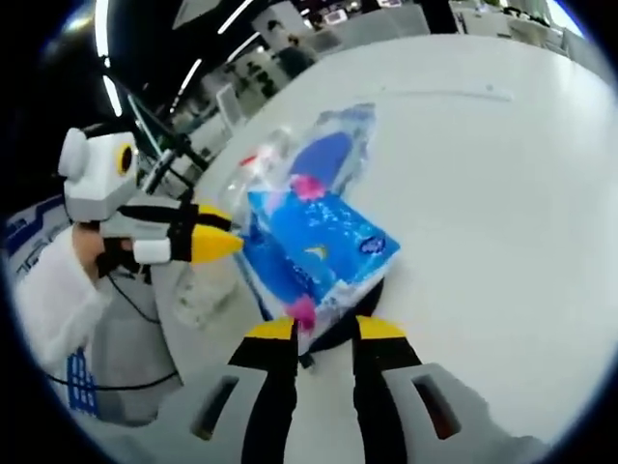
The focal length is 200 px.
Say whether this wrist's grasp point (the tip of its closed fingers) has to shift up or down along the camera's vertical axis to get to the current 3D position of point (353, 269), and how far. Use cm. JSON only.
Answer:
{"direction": "up", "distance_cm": 2.9}

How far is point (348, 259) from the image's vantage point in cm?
12.8

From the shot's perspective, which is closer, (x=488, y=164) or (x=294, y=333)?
(x=294, y=333)

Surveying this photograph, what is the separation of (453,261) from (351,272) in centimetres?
7.9

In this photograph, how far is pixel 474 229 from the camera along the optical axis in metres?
0.126

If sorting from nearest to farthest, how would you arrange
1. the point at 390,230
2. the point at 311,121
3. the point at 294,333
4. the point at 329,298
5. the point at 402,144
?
the point at 294,333 < the point at 329,298 < the point at 390,230 < the point at 402,144 < the point at 311,121

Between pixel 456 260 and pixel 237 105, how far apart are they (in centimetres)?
172.7

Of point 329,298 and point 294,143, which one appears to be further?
point 294,143

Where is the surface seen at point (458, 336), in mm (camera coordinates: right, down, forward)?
(91, 73, 97)

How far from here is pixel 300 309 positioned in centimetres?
13.6

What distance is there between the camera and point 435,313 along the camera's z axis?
4.52 inches

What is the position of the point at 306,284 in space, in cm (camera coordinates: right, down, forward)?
(-0.9, 3.8, 13.1)

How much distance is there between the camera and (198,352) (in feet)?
0.645

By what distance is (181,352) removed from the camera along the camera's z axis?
0.698 ft

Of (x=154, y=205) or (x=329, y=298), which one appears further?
(x=154, y=205)

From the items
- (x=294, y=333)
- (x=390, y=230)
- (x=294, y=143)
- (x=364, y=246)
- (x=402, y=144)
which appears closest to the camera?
(x=294, y=333)

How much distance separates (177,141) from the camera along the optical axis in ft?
1.830

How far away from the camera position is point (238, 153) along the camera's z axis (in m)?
0.475

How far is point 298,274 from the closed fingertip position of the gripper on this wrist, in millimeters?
35

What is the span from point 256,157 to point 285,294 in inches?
7.62

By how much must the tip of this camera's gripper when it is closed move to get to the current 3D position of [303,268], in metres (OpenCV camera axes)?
(-0.022, -0.029, 0.001)

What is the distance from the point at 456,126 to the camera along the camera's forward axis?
0.182 metres

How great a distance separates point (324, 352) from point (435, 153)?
214 millimetres

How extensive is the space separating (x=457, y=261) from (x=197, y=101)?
5.202 metres

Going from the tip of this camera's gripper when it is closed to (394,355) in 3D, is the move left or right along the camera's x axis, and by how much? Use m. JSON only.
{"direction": "right", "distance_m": 0.019}

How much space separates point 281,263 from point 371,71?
496 millimetres

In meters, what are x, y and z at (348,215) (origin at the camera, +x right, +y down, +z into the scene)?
(0.022, -0.009, 0.159)
